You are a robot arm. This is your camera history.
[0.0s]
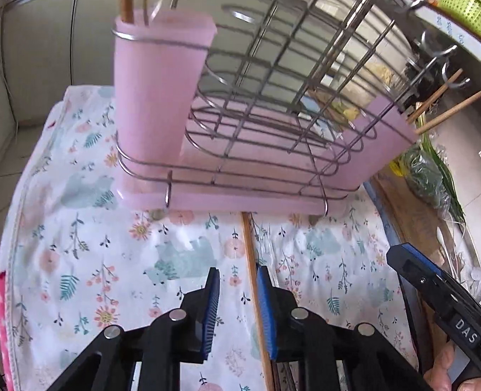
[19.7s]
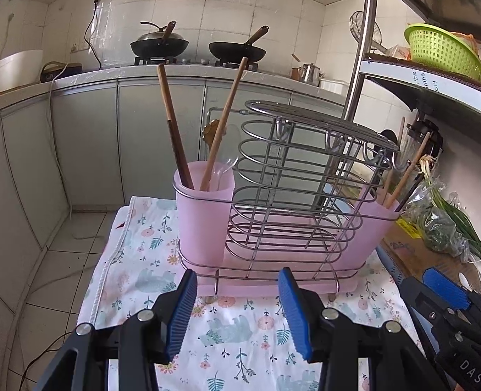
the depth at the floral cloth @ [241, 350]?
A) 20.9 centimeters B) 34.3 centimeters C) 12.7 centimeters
A

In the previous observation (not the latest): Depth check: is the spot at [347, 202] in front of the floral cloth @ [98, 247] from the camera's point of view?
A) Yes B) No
B

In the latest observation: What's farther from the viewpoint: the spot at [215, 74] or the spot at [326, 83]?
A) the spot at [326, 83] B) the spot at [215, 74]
A

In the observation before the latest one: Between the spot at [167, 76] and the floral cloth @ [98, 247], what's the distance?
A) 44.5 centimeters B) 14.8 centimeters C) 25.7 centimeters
B

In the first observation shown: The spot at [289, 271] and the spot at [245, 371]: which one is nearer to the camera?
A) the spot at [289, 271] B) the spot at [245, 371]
B

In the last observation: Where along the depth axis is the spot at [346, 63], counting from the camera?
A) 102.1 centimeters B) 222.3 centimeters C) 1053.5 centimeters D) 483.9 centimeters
A

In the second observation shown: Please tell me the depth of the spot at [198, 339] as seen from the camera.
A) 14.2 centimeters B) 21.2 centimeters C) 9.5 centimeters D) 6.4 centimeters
B

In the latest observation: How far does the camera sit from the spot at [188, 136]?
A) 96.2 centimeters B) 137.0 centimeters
A

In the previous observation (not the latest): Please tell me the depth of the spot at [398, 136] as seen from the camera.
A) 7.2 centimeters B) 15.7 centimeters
B

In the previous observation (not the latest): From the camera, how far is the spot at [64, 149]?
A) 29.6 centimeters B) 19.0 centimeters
B

